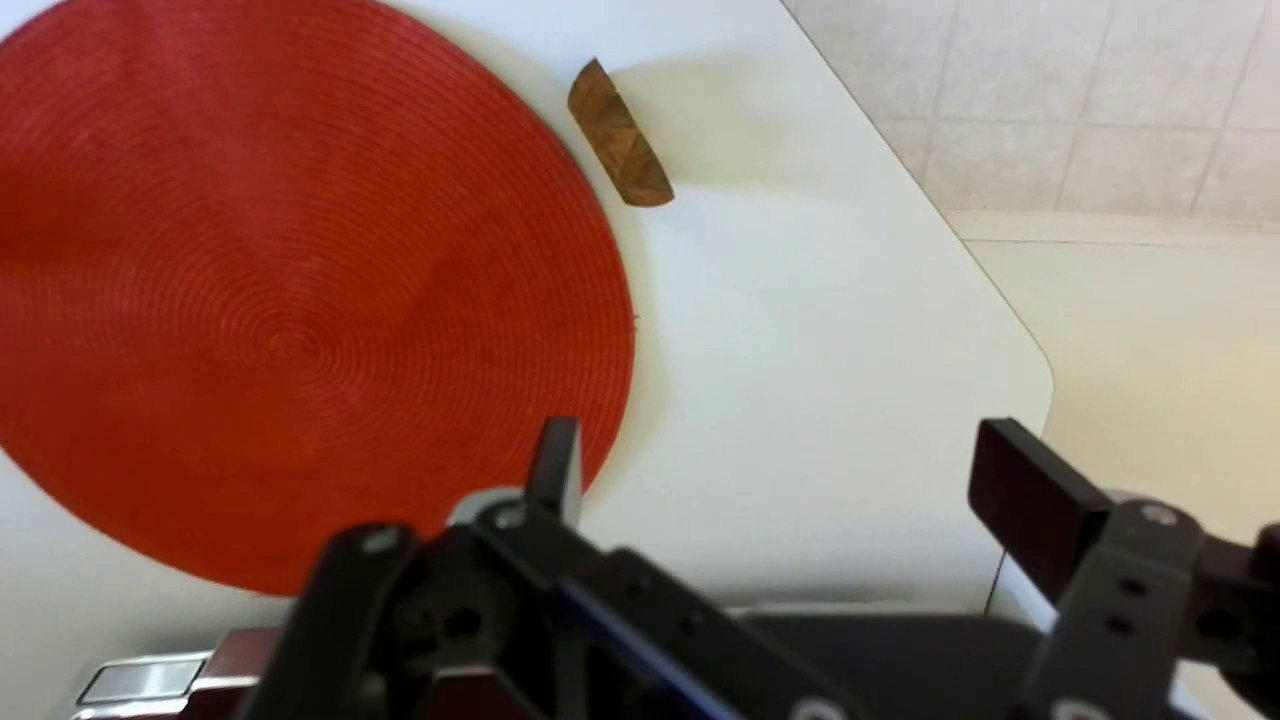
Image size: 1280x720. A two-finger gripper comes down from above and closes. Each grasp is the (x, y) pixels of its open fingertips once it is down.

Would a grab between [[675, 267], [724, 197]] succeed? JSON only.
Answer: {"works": false, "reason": "misses"}

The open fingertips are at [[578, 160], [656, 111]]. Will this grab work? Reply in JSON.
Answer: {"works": true}

